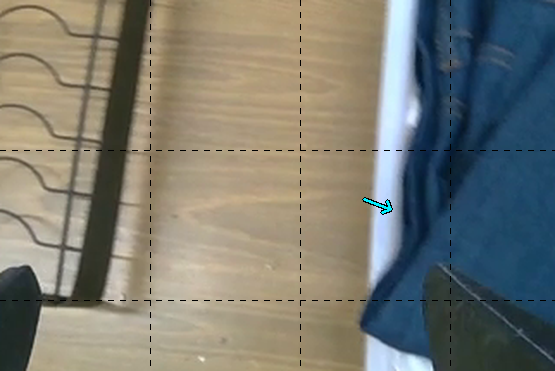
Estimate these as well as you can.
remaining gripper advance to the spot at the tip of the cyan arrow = 124 mm
